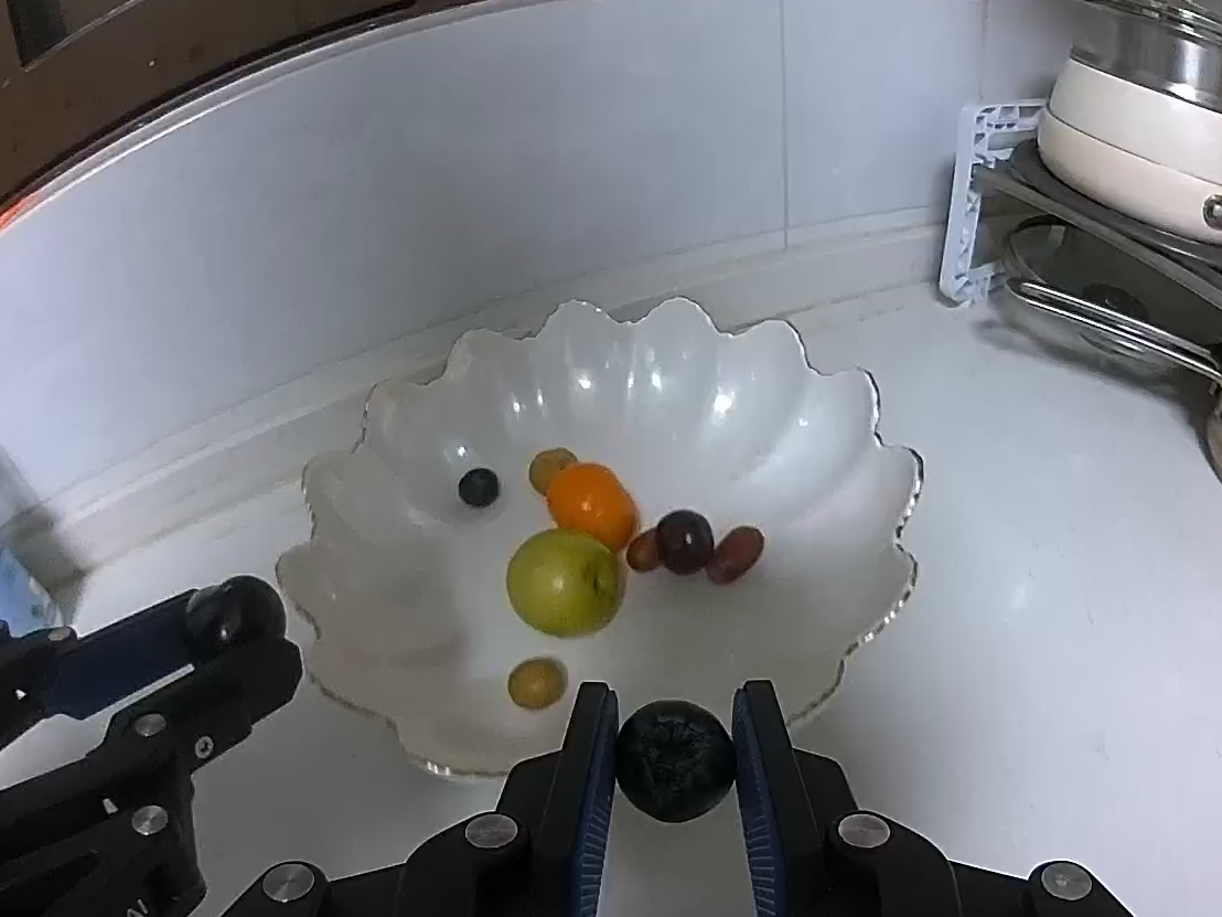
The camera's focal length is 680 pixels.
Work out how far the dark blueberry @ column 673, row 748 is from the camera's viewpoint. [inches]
4.4in
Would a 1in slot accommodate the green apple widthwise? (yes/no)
No
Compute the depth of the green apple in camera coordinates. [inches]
10.8in
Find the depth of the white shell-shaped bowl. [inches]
14.7in
